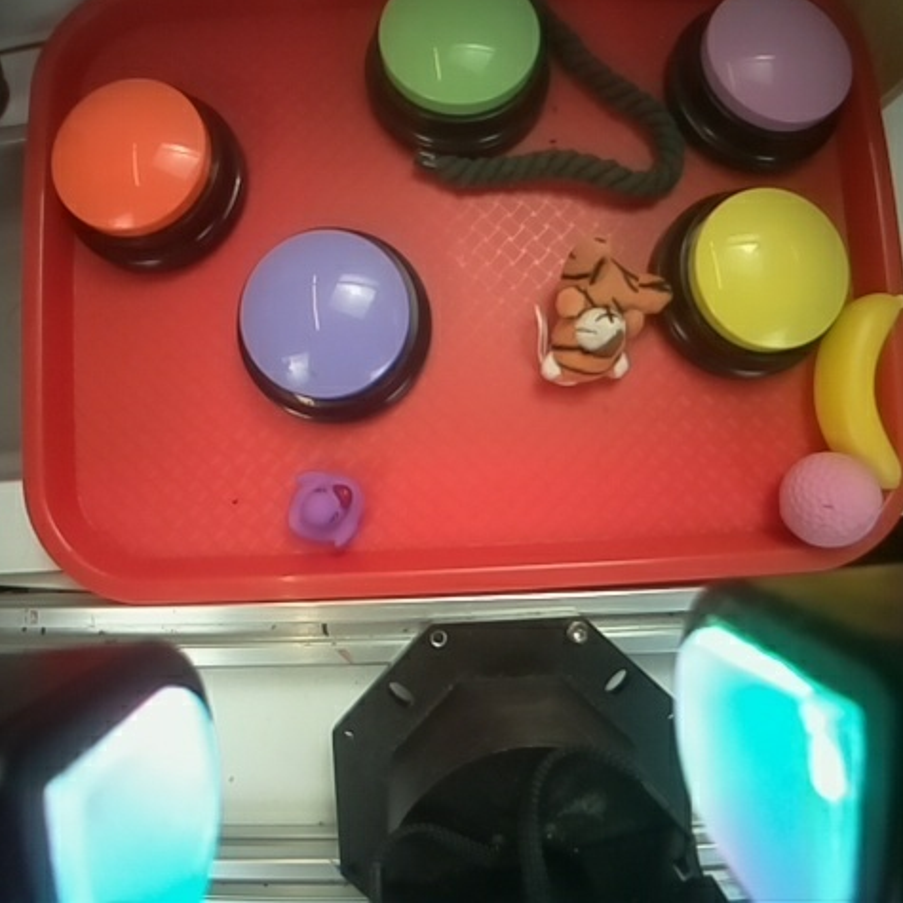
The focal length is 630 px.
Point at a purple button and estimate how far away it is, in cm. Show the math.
Pixel: (333, 318)
Edge pixels: (333, 229), (333, 421)
Size in pixels = 421 - 229 = 192 px
Physical size ≈ 8.0 cm
Depth = focal length * physical size / size in pixels = 630 * 8.0 / 192 = 26.2 cm
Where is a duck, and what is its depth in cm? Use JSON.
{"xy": [329, 510], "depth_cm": 26.4}
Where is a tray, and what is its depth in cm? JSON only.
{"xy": [166, 559], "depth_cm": 27.9}
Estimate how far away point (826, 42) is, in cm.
26.5
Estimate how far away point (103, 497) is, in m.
0.28
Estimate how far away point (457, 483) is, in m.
0.29
